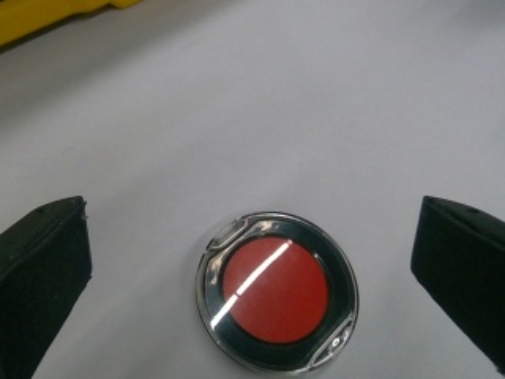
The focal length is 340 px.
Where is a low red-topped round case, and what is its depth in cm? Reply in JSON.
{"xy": [275, 288], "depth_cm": 13.2}
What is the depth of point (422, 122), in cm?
19.0
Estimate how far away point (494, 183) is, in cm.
17.0
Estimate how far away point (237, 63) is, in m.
0.208
